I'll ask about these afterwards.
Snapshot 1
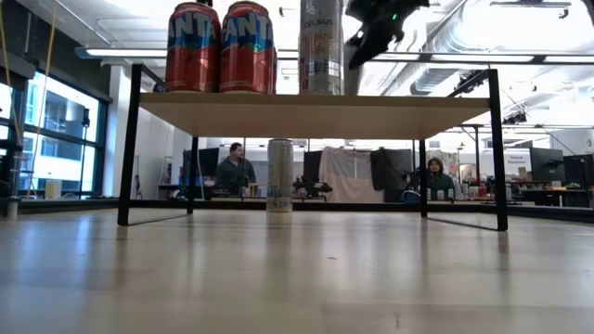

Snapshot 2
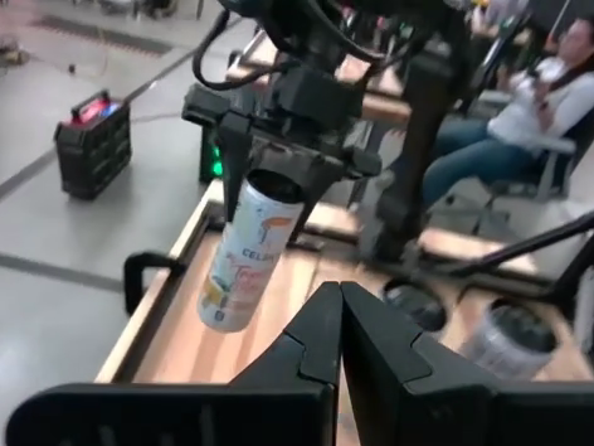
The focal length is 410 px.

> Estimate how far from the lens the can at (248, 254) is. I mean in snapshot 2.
35.3 cm.
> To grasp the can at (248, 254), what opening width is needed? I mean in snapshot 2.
5.4 cm.
